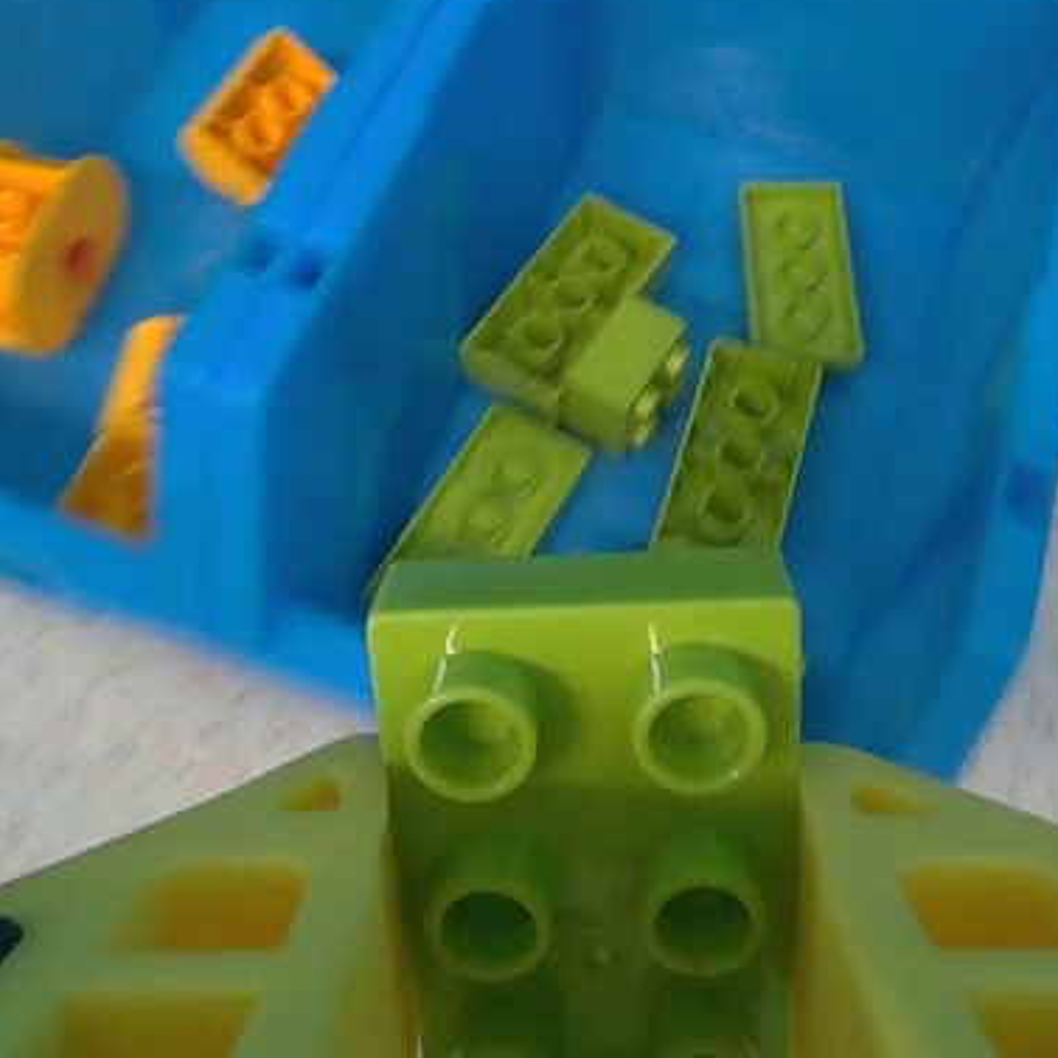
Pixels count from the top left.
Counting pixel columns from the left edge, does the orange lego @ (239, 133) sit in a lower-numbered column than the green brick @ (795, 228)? yes
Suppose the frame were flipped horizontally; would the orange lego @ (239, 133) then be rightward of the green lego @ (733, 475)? yes
